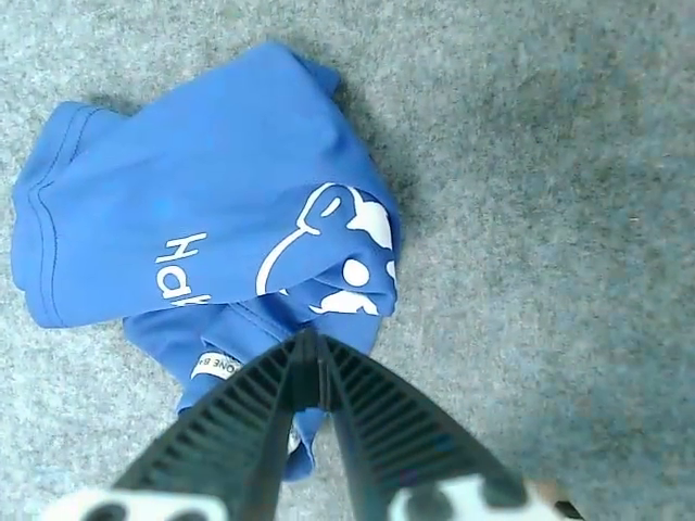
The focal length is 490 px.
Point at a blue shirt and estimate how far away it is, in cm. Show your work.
Position in the image: (207, 207)
Edge pixels: (23, 291), (378, 174)
Size in pixels = √((378 − 23)² + (291 − 174)²) = 374 px
Real size ≈ 17.1 cm
Distance = focal length × real size / size in pixels = 490 × 17.1 / 374 = 22.4 cm
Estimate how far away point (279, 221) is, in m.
0.199
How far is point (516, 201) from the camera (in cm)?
23.5
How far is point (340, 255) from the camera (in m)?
0.186
